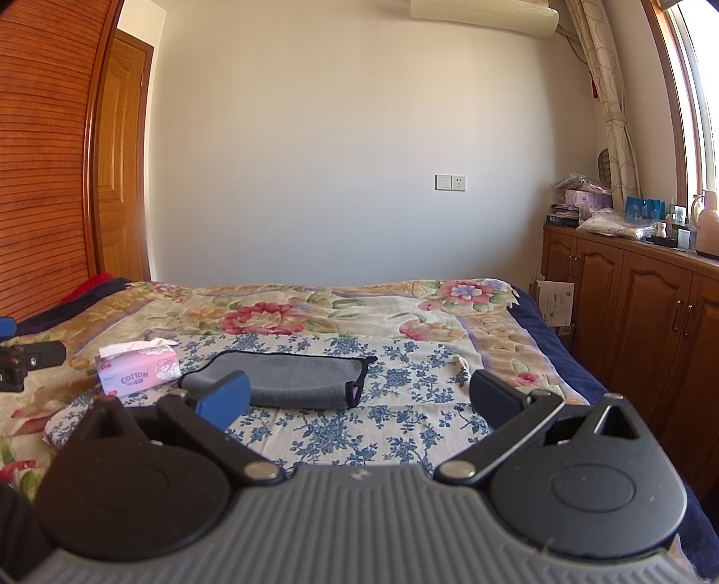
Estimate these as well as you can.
Pixel (354, 17) is how far from the camera, in cm? Roughly is fine. Just the number.
Answer:
146
Estimate the true distance between pixel (278, 318) and pixel (258, 441). Measure in cm. Roughly is fine. Just the number.
Answer:
55
What distance separates pixel (258, 441) from the camera, in cm? Roughly is fine. Just the number.
Answer:
38
Is pixel (469, 211) nearer than 300 centimeters to the camera or not?
Answer:
Yes.
How much more distant from the viewpoint is pixel (278, 318) than pixel (330, 438), in cm? Roughly is fine. Just the number.
Answer:
51
What's the distance from my viewpoint to pixel (610, 315), in cm? Roughly is fine. Just the number.
Answer:
107
distance camera pixel (135, 75)
Measure in cm. Roughly is fine. Just the number.
Answer:
141
Let me check the distance from pixel (135, 75) to pixel (469, 211). Measure in cm. Roughly is fine. Just the number.
Answer:
228
